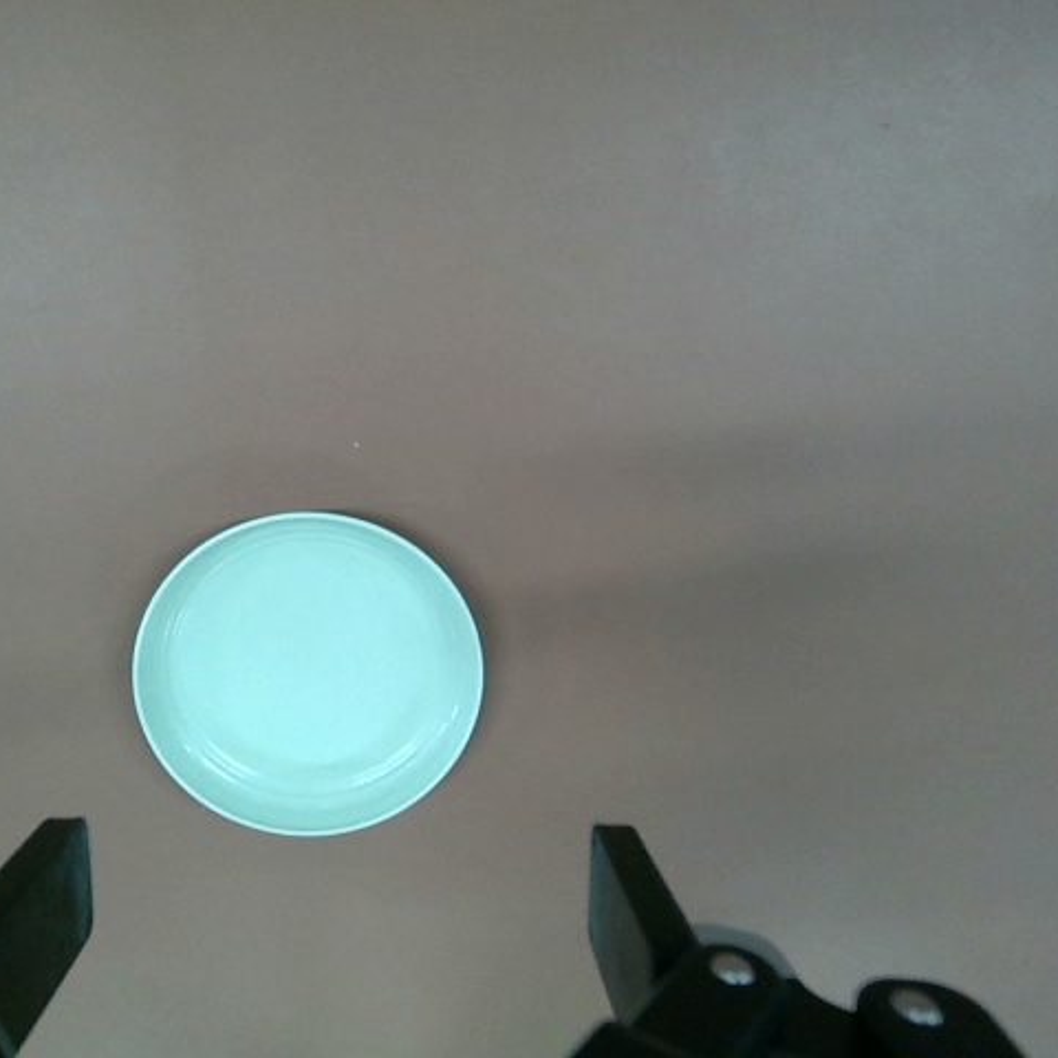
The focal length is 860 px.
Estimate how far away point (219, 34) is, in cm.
42.4
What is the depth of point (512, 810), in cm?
53.7
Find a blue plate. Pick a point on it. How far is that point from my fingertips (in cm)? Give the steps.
Where the fingertips would meet: pixel (348, 843), depth ≈ 16.4 cm
Blue plate: pixel (307, 651), depth ≈ 50.1 cm
Ahead = object depth - fingertip depth = 50.1 - 16.4 = 33.7 cm
Right of the fingertips ≈ -4.6 cm
Down from the fingertips ≈ 1.0 cm
Distance = √(ahead² + right² + down²) = √(33.7² + (-4.6)² + 1.0²) = 34.0 cm
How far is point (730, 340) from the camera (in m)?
0.471
